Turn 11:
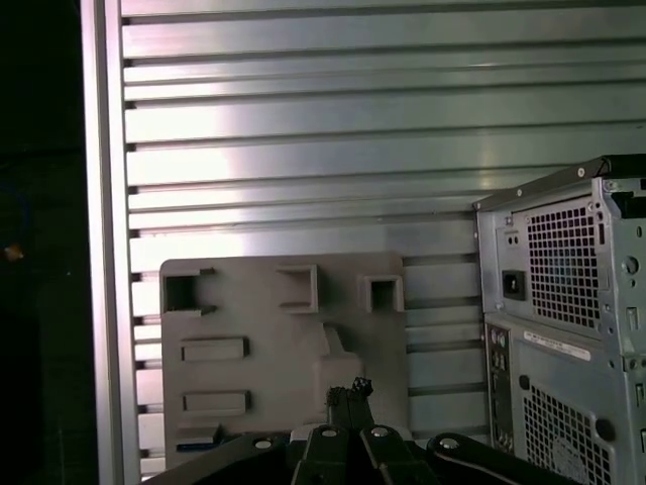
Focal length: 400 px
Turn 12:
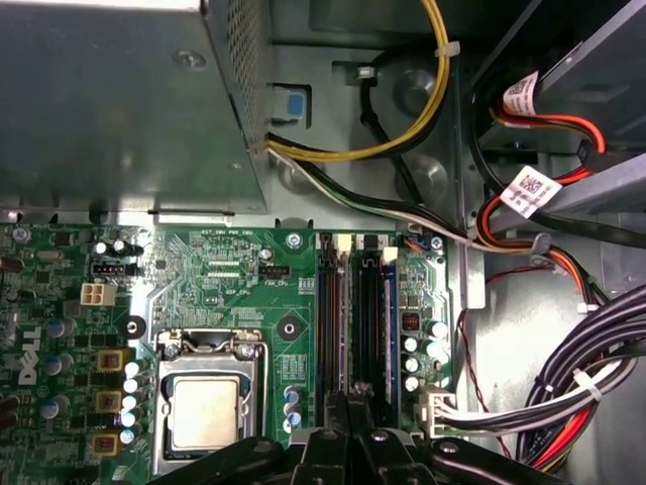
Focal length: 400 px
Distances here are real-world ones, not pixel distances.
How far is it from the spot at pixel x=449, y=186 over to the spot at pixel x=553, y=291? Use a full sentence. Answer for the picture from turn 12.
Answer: The spot at pixel x=449, y=186 and the spot at pixel x=553, y=291 are 0.085 m apart.
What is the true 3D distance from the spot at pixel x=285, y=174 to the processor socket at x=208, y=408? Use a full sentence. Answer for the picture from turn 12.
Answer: The processor socket at x=208, y=408 lies at a distance from the spot at pixel x=285, y=174 of about 0.123 m.
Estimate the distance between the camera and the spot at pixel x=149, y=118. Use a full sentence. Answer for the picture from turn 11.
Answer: The spot at pixel x=149, y=118 has a depth from the camera of 0.368 m.
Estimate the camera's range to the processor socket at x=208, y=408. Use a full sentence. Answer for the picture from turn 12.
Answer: Relative to the camera, the processor socket at x=208, y=408 sits at a depth of 0.183 m.
